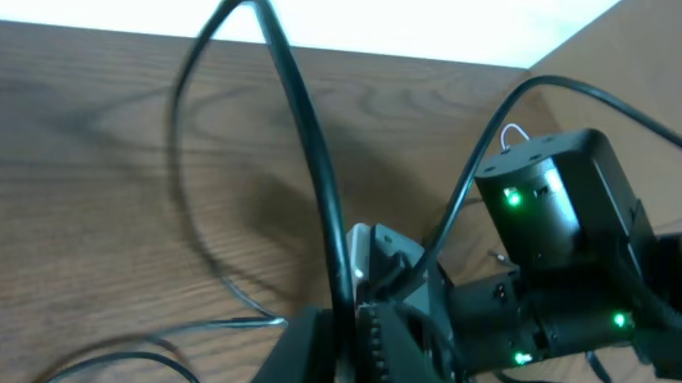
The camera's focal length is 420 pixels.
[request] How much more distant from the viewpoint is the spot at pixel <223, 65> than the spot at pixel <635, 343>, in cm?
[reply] About 25.3 centimetres.
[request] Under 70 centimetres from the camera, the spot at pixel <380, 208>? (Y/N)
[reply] Y.
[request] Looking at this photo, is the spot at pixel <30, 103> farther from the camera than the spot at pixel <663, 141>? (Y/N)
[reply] N.
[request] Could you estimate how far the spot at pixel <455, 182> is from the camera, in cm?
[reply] About 60.4 centimetres.
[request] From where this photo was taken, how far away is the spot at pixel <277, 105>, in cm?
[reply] About 47.6 centimetres.
